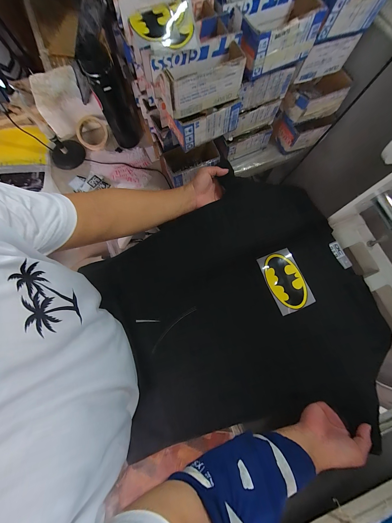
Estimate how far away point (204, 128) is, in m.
0.443
